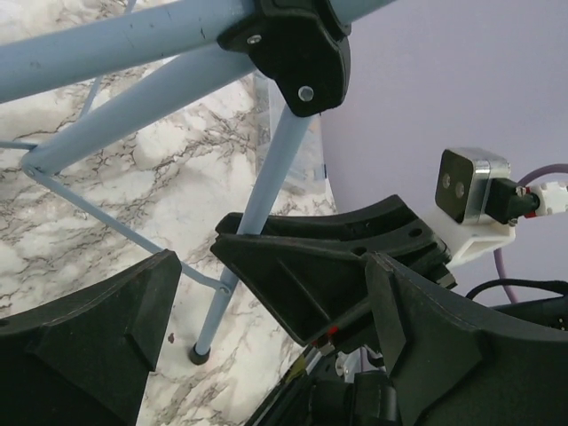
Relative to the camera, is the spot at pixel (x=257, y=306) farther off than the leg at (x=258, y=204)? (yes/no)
yes

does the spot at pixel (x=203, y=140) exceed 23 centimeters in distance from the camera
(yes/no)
yes

